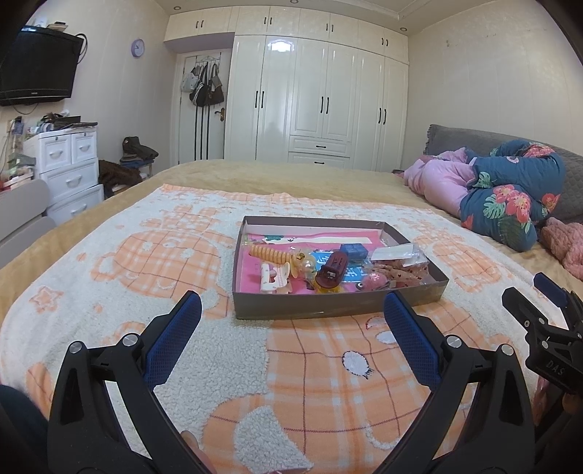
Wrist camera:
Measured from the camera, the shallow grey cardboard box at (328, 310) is 0.24 m away.
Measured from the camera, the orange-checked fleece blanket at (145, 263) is 0.30 m away.
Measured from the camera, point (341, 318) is 0.25 m away.
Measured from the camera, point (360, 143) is 2.66 m away.
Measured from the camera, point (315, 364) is 0.18 m away.
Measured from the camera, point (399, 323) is 0.09 m away.
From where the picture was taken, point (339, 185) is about 1.02 m away.
